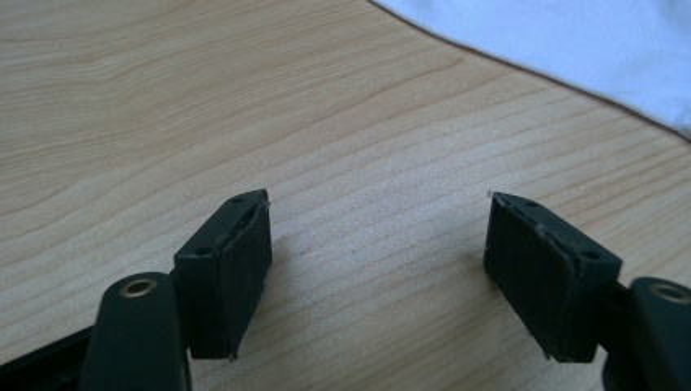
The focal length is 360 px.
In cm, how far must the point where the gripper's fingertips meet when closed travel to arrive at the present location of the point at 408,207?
1.1

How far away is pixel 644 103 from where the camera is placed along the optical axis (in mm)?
135

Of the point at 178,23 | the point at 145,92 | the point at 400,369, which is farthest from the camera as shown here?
the point at 178,23

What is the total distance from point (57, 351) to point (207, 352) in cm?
2.4

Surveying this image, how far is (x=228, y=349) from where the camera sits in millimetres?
68

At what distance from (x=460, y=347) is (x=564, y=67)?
4.85 inches

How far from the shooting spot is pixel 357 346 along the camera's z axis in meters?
0.095

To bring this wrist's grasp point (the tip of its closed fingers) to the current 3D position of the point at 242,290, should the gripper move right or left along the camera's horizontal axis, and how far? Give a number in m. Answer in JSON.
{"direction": "left", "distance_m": 0.032}

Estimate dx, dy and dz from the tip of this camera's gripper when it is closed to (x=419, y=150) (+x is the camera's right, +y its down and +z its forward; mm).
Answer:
(17, -24, 13)

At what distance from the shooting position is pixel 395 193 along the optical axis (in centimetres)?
11.8

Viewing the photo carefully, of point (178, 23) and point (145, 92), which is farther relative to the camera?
point (178, 23)

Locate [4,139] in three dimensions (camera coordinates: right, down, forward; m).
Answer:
(-0.125, -0.021, 0.128)

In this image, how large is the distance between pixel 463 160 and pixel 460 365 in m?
0.067

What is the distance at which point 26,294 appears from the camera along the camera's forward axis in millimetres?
101

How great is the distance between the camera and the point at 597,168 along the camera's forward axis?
0.124m

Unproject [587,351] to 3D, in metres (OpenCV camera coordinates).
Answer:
(0.043, 0.028, 0.063)

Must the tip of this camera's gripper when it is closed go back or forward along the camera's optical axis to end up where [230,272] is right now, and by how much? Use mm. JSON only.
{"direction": "back", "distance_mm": 44}

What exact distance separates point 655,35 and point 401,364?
0.175 m

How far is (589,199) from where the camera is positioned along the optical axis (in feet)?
0.385

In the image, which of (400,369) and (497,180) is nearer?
(400,369)

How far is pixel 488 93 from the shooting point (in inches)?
5.55

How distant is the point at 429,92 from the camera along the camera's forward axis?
141mm

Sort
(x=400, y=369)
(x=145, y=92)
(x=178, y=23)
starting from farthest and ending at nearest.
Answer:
(x=178, y=23), (x=145, y=92), (x=400, y=369)

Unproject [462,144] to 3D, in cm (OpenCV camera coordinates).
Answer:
(4.2, -1.9, 12.8)

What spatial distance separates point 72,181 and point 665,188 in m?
0.202

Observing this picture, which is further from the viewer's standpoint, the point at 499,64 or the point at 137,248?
the point at 499,64

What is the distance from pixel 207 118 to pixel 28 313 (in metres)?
0.080
